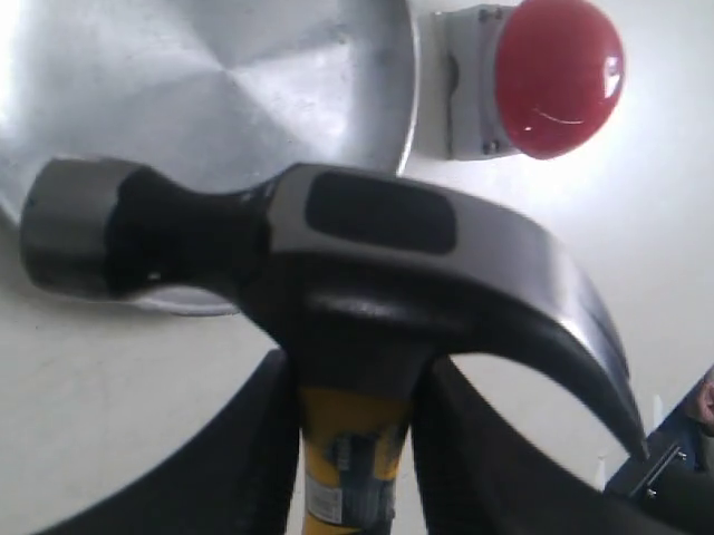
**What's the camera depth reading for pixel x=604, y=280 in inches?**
It's about 18.8 in away.

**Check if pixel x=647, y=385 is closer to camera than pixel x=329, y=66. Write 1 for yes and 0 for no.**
0

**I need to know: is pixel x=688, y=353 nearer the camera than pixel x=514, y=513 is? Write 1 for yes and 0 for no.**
0

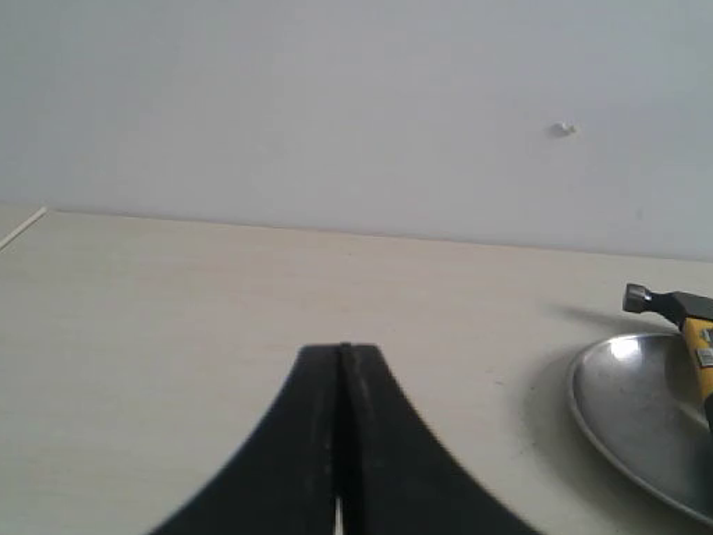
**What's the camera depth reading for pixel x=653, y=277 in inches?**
It's about 25.8 in away.

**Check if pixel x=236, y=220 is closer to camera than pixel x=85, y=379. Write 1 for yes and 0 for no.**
0

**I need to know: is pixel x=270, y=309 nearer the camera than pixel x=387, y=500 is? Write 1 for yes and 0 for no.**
0

